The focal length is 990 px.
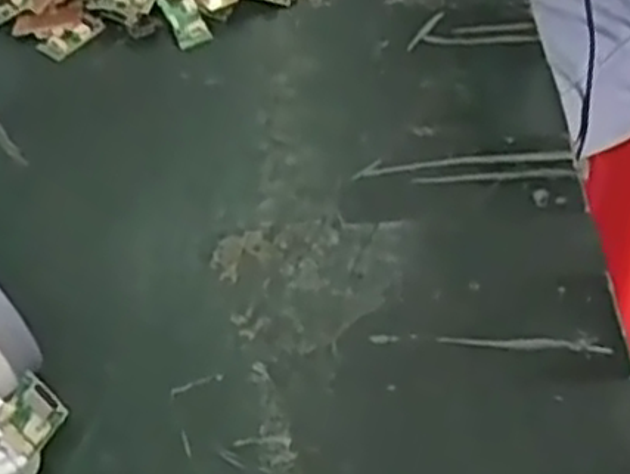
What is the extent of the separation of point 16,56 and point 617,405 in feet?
1.00

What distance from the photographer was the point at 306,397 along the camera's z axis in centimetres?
33.2

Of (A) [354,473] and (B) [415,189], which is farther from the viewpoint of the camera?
(B) [415,189]

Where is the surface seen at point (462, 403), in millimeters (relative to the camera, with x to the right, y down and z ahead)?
(50, 56, 326)

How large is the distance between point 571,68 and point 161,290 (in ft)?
1.36

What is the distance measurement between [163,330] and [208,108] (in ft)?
0.39

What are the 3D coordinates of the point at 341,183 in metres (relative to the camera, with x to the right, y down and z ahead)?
(0.011, -0.021, 0.393)

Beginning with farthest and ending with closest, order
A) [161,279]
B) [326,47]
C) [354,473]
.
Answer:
[326,47] > [161,279] > [354,473]

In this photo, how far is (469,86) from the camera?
420mm

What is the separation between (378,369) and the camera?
1.105 ft

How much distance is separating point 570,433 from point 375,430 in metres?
0.06

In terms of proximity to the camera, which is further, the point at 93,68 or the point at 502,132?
the point at 93,68

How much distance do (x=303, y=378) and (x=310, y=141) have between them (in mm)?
113

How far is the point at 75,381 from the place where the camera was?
0.34 m

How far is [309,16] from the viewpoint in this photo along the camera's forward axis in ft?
1.51

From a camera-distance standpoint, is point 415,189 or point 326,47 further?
point 326,47

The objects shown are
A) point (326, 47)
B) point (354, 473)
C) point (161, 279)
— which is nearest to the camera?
point (354, 473)

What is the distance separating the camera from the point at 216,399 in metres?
0.34

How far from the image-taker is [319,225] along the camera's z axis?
38.1 cm

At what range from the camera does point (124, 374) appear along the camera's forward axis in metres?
0.34

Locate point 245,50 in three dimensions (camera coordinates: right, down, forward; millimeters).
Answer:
(-31, -84, 452)

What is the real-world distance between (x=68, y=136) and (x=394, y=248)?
152 millimetres

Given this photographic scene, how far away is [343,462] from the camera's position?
12.45 inches
